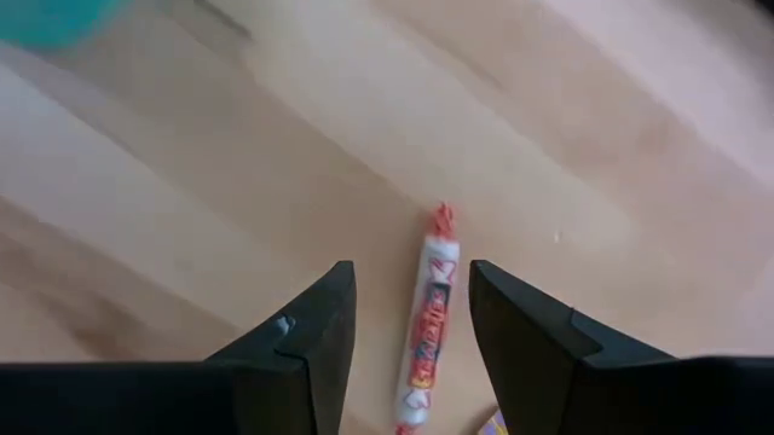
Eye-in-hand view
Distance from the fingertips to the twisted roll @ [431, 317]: 3 centimeters.
